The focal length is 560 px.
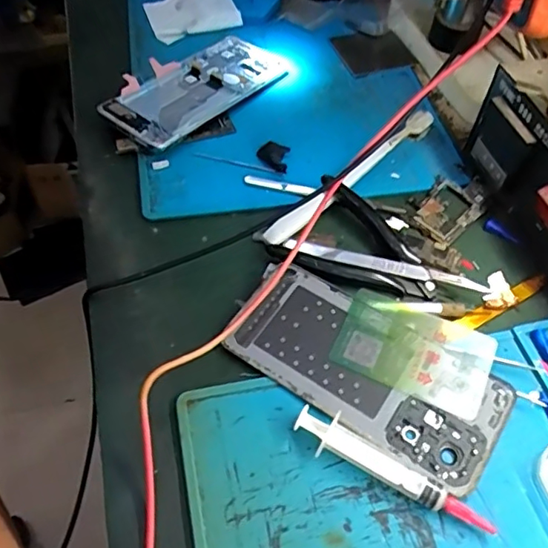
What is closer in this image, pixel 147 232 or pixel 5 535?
pixel 5 535

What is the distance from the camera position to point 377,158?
1.351 ft

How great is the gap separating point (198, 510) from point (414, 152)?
0.31 meters

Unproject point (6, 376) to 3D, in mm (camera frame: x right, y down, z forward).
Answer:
(-582, 223, 1206)

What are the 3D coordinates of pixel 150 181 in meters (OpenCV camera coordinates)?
(-0.089, -0.067, 0.402)

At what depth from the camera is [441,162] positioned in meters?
0.43

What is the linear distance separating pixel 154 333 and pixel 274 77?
0.26 m

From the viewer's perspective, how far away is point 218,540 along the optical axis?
0.26 meters

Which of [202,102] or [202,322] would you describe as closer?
[202,322]

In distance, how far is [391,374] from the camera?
0.31m

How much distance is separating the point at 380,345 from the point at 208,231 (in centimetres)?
14.2

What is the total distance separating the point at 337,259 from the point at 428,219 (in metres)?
0.08

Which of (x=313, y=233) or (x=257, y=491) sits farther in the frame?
(x=313, y=233)

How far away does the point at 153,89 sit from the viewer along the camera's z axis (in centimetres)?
44.1

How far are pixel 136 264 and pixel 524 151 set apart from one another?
257 mm

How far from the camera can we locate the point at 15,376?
3.963 ft

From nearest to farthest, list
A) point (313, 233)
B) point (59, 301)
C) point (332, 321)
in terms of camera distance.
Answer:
point (332, 321)
point (313, 233)
point (59, 301)

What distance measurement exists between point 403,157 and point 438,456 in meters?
0.23

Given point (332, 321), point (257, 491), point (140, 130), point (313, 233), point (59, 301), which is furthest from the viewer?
point (59, 301)

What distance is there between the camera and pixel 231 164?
41.3 centimetres

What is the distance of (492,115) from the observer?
1.231 ft

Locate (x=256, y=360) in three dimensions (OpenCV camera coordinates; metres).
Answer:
(-0.010, 0.050, 0.319)

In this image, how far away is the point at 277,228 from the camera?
0.38 m
